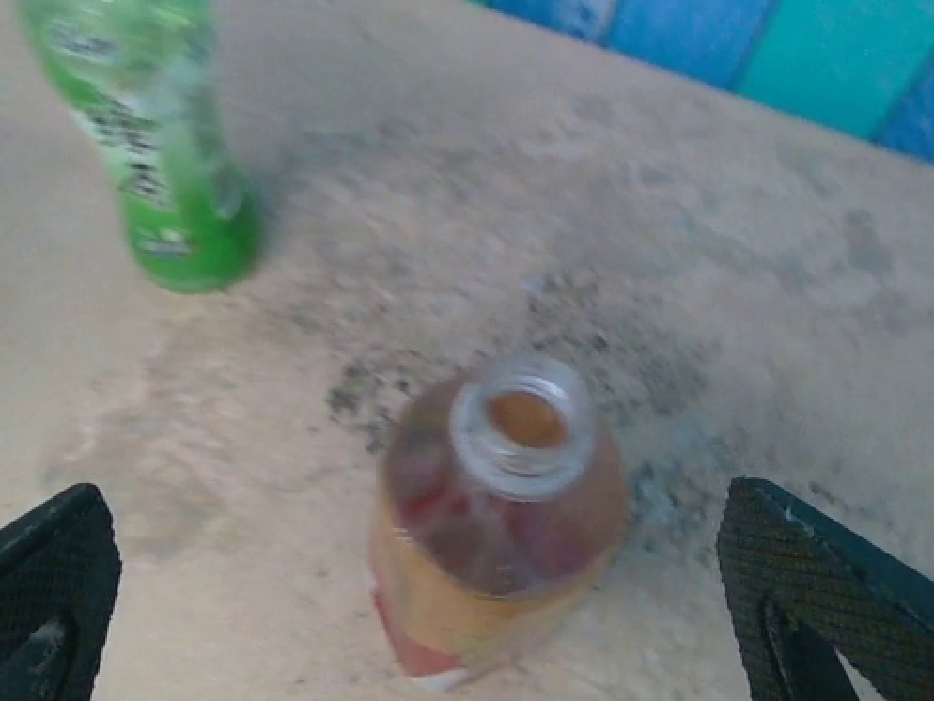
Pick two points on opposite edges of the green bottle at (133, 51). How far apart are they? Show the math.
Real span ≈ 6.4 cm
Endpoints: (58, 88), (210, 15)
Span in the image = sqrt((210 - 58)^2 + (88 - 15)^2) = 169 px
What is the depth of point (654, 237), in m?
0.420
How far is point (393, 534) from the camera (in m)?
0.190
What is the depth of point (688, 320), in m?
0.388
